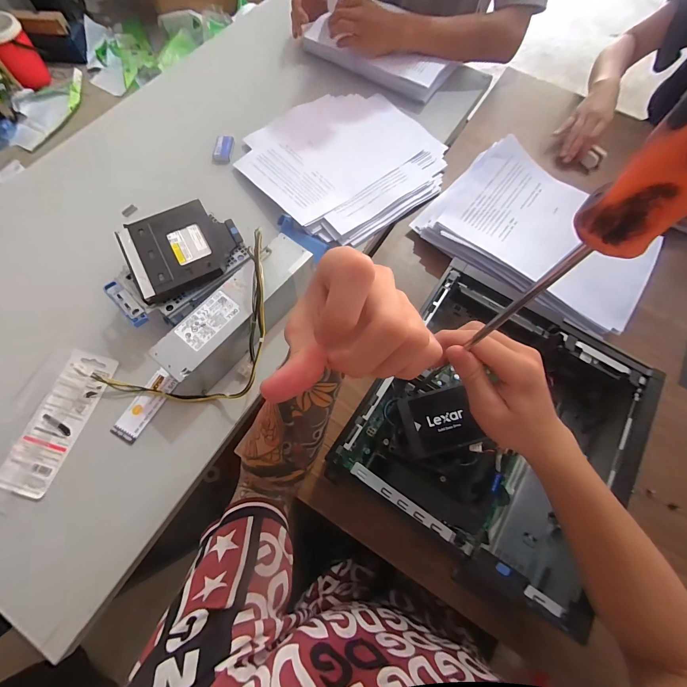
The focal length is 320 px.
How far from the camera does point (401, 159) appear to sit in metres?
0.594

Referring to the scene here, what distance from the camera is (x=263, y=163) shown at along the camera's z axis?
58.1cm

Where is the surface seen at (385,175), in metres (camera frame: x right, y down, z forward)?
(0.075, -0.303, 0.573)

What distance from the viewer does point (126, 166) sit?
57.2cm

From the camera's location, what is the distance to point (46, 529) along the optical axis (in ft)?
1.259

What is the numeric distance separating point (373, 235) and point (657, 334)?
19.34 inches

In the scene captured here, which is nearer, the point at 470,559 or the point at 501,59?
the point at 470,559

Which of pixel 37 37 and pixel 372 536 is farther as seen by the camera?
pixel 37 37

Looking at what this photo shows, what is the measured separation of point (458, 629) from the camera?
476mm

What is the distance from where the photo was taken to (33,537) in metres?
0.379

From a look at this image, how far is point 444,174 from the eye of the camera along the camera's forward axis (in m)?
0.620

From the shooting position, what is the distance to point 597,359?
15.65 inches

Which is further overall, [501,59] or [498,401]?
[501,59]

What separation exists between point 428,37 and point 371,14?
4.86 inches

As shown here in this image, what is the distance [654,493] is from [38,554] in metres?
0.788

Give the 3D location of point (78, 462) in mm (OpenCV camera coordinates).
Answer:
(-343, 154, 412)

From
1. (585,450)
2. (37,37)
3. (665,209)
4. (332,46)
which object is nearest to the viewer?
(665,209)

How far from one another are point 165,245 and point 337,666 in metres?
0.508

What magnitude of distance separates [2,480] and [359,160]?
703mm

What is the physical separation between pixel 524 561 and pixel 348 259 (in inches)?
18.09

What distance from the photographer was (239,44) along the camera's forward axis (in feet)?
2.524

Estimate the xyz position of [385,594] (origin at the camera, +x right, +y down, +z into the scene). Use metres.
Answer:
(0.060, 0.362, 0.458)

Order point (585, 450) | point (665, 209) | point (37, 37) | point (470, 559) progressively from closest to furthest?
1. point (665, 209)
2. point (470, 559)
3. point (585, 450)
4. point (37, 37)
